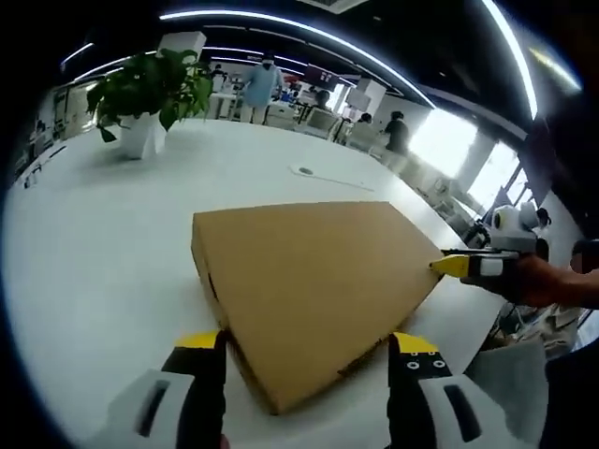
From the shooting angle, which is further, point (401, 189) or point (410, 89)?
point (410, 89)

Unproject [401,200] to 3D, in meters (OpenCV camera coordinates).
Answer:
(0.353, -0.164, 0.686)

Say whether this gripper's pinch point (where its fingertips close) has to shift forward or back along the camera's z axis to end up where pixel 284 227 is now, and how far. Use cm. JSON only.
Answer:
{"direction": "forward", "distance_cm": 2.6}

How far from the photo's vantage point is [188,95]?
12.08 inches

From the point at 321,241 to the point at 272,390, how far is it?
110 millimetres

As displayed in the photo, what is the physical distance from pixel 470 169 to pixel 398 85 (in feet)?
9.235

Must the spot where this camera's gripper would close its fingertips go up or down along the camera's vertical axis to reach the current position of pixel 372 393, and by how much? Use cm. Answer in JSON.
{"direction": "down", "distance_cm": 11.6}

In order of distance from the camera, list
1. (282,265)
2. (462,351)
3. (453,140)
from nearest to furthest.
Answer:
(282,265) → (462,351) → (453,140)

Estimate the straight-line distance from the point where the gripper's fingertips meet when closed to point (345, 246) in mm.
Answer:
68

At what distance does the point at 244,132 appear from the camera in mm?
692

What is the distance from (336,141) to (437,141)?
8.951ft

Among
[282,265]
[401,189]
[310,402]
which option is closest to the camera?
[282,265]

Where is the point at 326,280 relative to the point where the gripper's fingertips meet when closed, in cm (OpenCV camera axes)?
(1.4, -2.7, 0.2)

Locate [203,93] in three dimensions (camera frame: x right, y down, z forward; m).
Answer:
(-0.264, -0.377, 0.332)

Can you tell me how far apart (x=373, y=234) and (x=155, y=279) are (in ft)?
0.821

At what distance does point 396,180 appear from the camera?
938mm

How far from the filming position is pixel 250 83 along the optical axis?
183.5cm

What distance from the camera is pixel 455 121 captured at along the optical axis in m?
3.031

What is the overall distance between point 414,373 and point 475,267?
171 mm

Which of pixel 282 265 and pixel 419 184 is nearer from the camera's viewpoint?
pixel 282 265

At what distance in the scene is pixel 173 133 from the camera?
51.2cm

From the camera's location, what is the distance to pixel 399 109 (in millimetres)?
4241

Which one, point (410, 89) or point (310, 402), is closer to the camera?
point (310, 402)

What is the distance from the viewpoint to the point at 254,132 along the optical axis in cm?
72.9

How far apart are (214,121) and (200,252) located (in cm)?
94.5

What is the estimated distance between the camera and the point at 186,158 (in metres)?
0.398

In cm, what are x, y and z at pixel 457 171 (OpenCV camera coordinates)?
(338.3, -163.9, 334.3)
